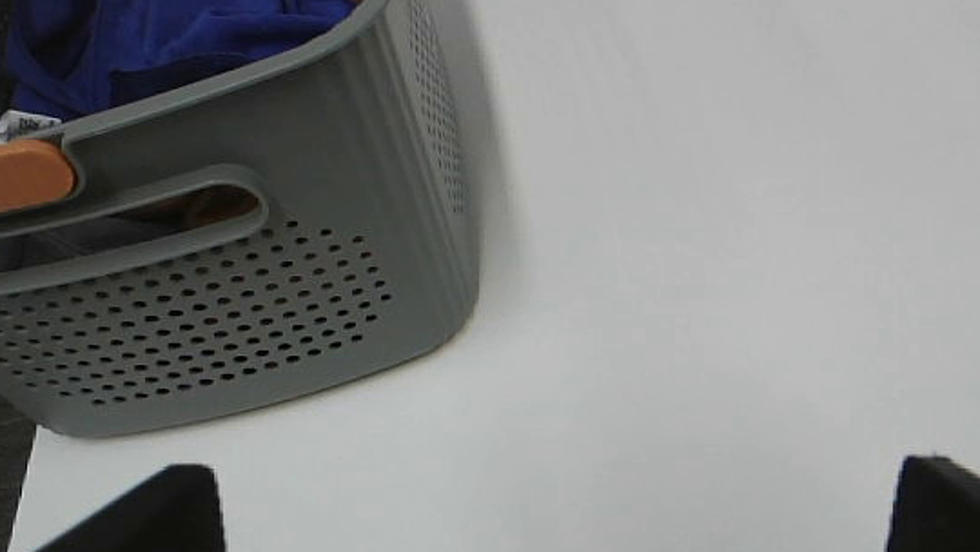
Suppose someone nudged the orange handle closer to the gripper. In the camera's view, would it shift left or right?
right
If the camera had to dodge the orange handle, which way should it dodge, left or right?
right
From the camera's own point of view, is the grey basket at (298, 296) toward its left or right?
left
